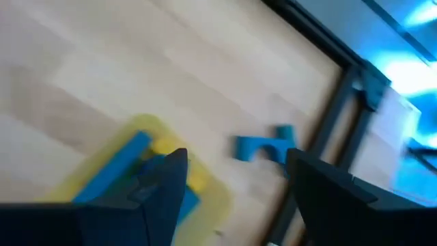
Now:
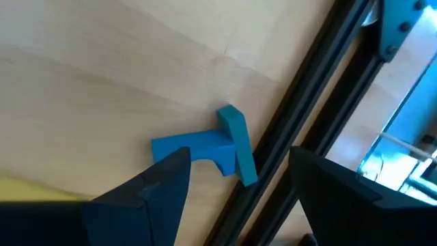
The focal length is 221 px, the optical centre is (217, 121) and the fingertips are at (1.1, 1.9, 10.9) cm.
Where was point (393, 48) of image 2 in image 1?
[376, 103]
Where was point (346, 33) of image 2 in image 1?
[346, 92]
